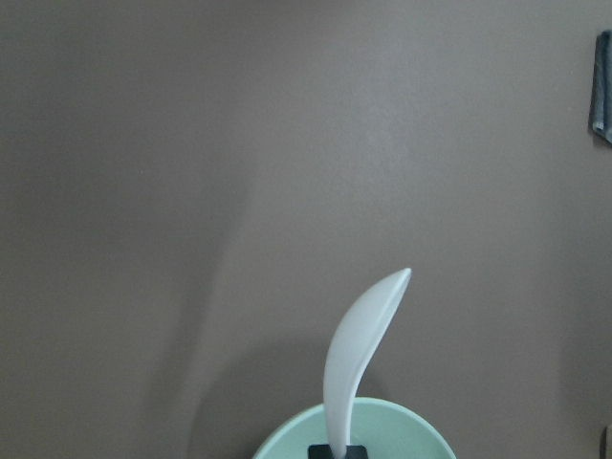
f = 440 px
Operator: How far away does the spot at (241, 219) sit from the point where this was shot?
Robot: Measured from the camera, the spot at (241, 219) is 30.3 centimetres away.
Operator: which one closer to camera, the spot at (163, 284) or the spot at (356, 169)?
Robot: Between the spot at (163, 284) and the spot at (356, 169), the one closer to the camera is the spot at (163, 284).
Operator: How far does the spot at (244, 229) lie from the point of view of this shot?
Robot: The distance between the lens and the spot at (244, 229) is 30.2 centimetres.
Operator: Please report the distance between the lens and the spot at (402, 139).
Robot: The photo places the spot at (402, 139) at a depth of 35.2 centimetres.
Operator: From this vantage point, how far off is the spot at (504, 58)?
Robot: Along the camera's viewing axis, the spot at (504, 58) is 39.8 centimetres out.
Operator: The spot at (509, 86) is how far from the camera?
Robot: Seen from the camera, the spot at (509, 86) lies at a depth of 39.2 centimetres.
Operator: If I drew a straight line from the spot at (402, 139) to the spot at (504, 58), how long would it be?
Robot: The vector from the spot at (402, 139) to the spot at (504, 58) has a length of 13.9 centimetres.
